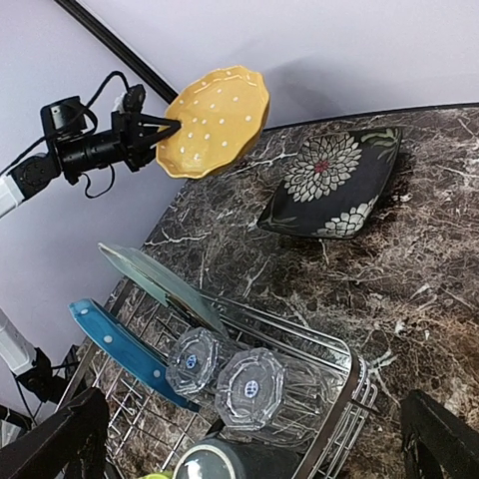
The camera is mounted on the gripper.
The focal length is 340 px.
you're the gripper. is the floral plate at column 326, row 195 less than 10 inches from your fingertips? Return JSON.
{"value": false}
